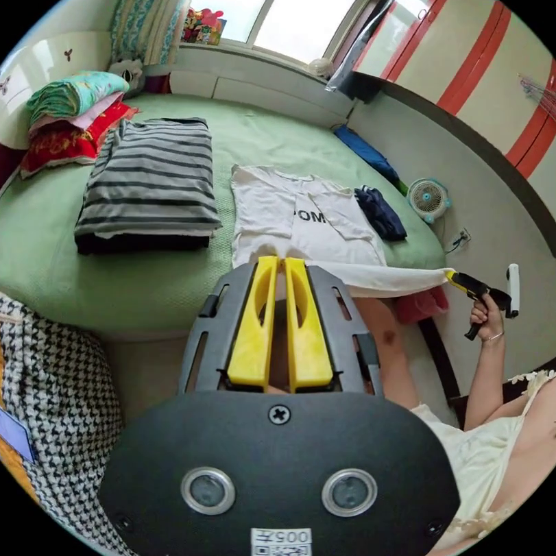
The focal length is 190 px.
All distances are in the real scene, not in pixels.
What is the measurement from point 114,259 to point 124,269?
0.04m

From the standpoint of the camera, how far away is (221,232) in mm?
493

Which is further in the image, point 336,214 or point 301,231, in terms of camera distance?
point 336,214

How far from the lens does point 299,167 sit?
0.81 m

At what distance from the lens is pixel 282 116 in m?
1.38

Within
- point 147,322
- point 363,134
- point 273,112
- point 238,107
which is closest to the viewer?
point 147,322

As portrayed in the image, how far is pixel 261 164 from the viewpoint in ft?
2.35

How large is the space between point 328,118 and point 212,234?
6.962ft

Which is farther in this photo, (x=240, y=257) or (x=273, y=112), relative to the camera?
(x=273, y=112)

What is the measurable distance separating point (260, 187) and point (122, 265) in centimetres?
50.0

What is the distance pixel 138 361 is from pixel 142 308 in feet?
1.65

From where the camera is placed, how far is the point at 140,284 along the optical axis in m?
0.36

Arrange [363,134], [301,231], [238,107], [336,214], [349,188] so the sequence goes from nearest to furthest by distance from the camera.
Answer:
[301,231]
[336,214]
[349,188]
[238,107]
[363,134]

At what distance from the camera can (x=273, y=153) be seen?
32.39 inches

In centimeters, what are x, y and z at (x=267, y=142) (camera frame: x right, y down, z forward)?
(-6.4, -74.2, 90.2)

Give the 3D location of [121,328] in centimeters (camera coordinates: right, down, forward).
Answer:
(-35.8, 11.7, 34.7)

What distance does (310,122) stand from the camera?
5.262 ft

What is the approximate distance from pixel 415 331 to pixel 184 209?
1770 millimetres

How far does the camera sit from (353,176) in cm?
103.3

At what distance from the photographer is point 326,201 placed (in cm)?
72.2

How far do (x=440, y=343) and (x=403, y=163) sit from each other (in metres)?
1.58

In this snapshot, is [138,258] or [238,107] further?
[238,107]

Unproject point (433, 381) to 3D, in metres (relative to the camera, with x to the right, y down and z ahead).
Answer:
(1.283, 0.878, 1.155)
